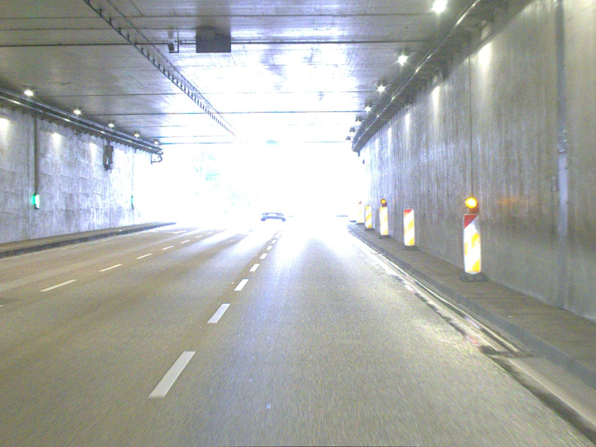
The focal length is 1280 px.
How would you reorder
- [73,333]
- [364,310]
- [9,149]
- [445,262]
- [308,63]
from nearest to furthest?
[73,333] → [364,310] → [445,262] → [308,63] → [9,149]

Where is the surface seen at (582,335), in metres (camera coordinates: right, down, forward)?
(2.94, 1.15, 13.17)

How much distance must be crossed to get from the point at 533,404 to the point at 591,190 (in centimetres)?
584

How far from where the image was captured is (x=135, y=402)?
9.61 meters

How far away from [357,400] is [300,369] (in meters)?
1.92

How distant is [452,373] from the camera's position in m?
11.5

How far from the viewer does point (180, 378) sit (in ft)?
36.0

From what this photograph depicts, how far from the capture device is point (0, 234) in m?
37.4

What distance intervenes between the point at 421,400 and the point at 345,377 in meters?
1.33

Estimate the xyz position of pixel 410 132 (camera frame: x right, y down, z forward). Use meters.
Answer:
(3.84, -3.08, 43.62)

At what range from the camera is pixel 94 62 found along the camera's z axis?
33.4m

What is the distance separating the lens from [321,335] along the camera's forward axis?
14.8m

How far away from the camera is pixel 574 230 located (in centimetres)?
1601

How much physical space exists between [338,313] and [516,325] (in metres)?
3.39

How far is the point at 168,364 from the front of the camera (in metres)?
11.9

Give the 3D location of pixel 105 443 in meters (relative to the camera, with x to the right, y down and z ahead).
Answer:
(-1.21, 1.37, 8.03)

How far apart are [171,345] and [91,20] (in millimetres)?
13664

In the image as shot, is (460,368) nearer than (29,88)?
Yes

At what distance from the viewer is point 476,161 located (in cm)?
2579

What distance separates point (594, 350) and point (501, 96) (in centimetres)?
1101

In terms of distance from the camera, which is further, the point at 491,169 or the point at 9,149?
the point at 9,149

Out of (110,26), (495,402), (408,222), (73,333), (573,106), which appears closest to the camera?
(495,402)

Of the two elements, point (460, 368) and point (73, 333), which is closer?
point (460, 368)
